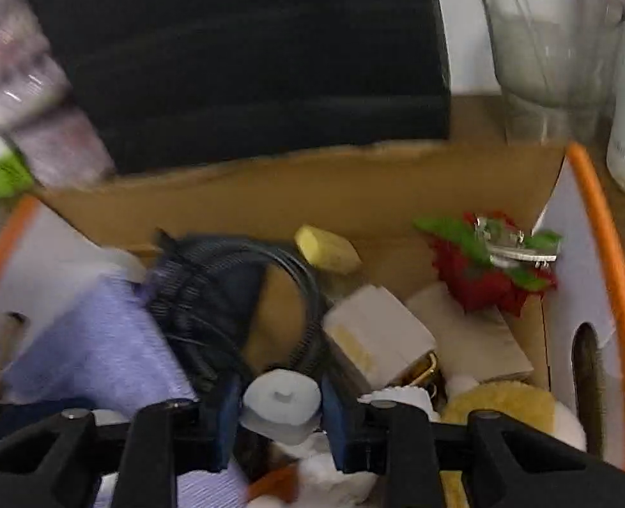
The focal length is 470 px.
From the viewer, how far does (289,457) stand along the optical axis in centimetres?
19.0

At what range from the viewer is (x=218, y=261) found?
0.792ft

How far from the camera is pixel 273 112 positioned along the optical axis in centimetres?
28.7

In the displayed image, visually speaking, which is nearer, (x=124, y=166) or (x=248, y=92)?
(x=248, y=92)

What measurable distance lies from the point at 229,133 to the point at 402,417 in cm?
25.6

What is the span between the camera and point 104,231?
29.3 centimetres

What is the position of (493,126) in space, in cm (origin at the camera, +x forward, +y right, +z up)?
(31.9, 13.1, 9.2)

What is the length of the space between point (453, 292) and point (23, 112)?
33.6 centimetres

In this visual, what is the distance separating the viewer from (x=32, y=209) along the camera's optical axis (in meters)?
0.277

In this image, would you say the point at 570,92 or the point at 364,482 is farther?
the point at 570,92

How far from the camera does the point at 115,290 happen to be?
216mm

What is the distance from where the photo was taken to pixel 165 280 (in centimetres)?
23.3

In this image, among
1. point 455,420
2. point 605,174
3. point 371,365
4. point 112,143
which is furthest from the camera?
point 112,143

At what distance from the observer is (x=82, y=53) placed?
0.274 meters

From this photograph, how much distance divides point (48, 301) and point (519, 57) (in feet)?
1.041

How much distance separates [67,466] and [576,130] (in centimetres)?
29.2

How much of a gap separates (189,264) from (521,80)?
0.692 ft

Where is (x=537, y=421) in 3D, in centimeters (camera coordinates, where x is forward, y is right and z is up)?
(14.0, 7.6, -5.5)

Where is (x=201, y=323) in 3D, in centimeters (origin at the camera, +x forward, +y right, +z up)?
(22.8, -5.4, -3.4)

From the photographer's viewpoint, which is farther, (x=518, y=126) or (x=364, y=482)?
(x=518, y=126)

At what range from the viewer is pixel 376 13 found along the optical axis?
21.9 centimetres

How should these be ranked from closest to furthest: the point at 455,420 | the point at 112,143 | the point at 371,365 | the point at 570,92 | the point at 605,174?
1. the point at 455,420
2. the point at 371,365
3. the point at 570,92
4. the point at 605,174
5. the point at 112,143

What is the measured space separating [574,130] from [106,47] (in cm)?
29.6
